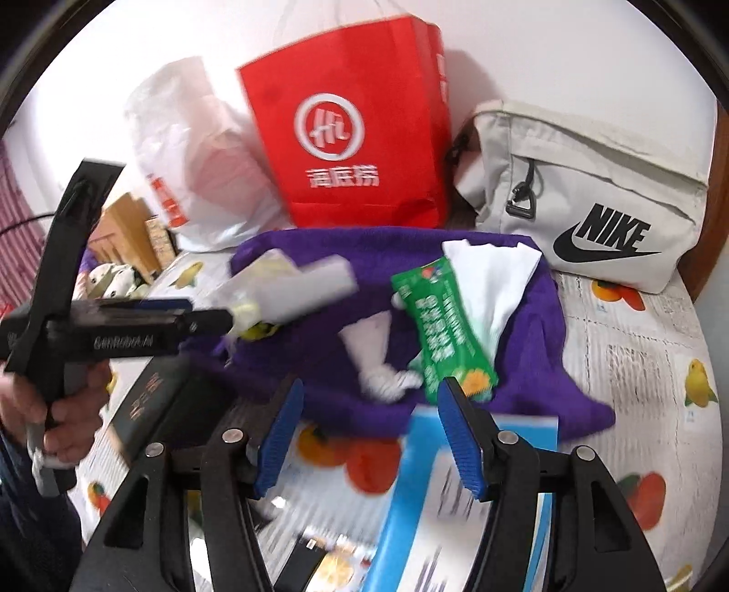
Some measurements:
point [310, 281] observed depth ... 24.8 cm
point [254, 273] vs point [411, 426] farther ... point [254, 273]
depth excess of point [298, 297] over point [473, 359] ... 5.1 cm
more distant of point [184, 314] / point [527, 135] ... point [527, 135]
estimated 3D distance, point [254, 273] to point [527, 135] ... 32.7 cm
